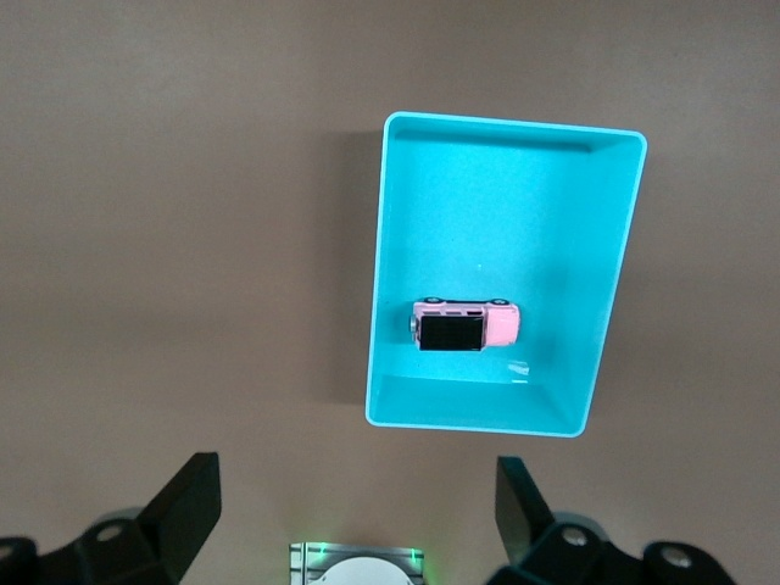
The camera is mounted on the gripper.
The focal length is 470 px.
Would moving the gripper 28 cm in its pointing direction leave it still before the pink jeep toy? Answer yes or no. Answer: yes
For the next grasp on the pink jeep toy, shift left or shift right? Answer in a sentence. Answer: The answer is right.
